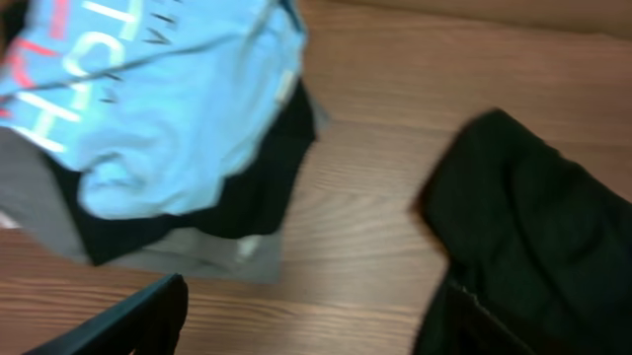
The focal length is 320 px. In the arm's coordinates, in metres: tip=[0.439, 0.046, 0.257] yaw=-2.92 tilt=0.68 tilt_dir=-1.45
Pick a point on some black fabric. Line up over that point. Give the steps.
Black fabric: at (529, 223)
Where the gripper would land: (296, 261)
Error right in the image ≈ 0.268 m
Error up in the image ≈ 0.043 m
Image right, in the arm's axes = (cos(yaw), sin(yaw)) = (cos(-2.92), sin(-2.92)) = (-0.976, -0.220)
Image up, in the arm's axes = (-sin(yaw), cos(yaw)) = (0.220, -0.976)
Move = error right × image right + error up × image up = 0.268 × (-0.976, -0.220) + 0.043 × (0.220, -0.976) = (-0.252, -0.101) m
New position = tip + move = (0.439, 0.046) + (-0.252, -0.101) = (0.187, -0.055) m
Distance to move = √((-0.252)² + (-0.101)²) = 0.271 m
Lined up to begin with (within 0.02 m)? 0.271 ≥ 0.02, so no
